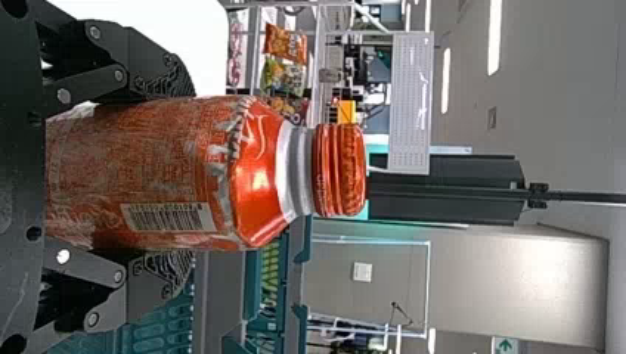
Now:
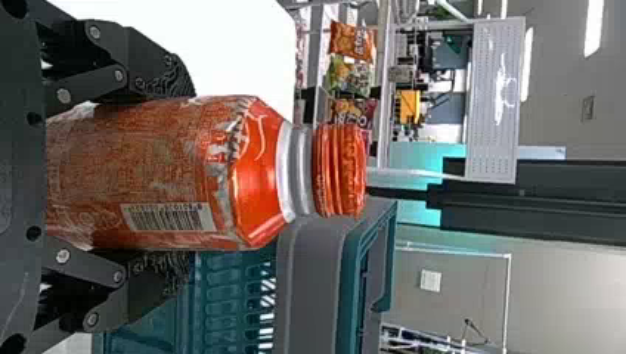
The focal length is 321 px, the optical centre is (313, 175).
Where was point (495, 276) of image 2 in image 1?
[418, 263]
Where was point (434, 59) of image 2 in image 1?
[368, 73]
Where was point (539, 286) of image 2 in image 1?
[454, 270]
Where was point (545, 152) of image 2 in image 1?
[455, 151]
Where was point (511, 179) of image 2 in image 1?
[425, 170]
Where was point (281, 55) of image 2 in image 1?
[214, 41]
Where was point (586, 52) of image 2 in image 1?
[490, 71]
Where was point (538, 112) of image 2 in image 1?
[453, 123]
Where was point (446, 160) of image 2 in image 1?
[372, 155]
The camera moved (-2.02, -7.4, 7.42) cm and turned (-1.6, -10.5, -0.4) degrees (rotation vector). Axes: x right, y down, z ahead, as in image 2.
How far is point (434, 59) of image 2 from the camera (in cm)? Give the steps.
Same point in image 1: (368, 73)
Lens distortion: small
Corrected for the turn = (368, 73) rotated by (1.6, 10.5, 0.4) degrees = (433, 58)
Disparity in x = 433 - 434 = -1 px, too small to triangulate
Estimated depth ~ 812.4 cm
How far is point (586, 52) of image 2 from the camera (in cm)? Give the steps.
Same point in image 1: (490, 71)
Lens distortion: small
Corrected for the turn = (490, 71) rotated by (1.6, 10.5, 0.4) degrees = (580, 48)
Disparity in x = 580 - 586 = -6 px, too small to triangulate
Estimated depth ~ 346.9 cm
